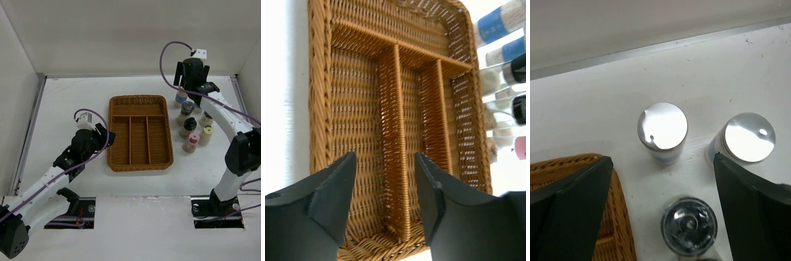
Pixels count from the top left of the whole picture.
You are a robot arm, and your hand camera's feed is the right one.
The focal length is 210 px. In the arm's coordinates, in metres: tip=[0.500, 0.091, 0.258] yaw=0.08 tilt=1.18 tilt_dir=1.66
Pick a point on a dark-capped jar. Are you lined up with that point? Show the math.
Dark-capped jar: at (688, 226)
Where the gripper would land if lowered vertically: (671, 183)
Error right in the image: about 0.022 m
Error up in the image: about -0.055 m
Image right, in the arm's axes = (cos(yaw), sin(yaw)) = (cos(0.08), sin(0.08)) = (0.997, 0.080)
Image up, in the arm's axes = (-sin(yaw), cos(yaw)) = (-0.080, 0.997)
Move = error right * image right + error up * image up = 0.022 * (0.997, 0.080) + (-0.055) * (-0.080, 0.997) = (0.026, -0.053) m
Goal = tip + move = (0.500, 0.091) + (0.026, -0.053) = (0.526, 0.038) m
Distance to move = sqrt(0.026^2 + (-0.053)^2) = 0.059 m
Lined up (within 0.02 m)? 0.059 >= 0.02, so no
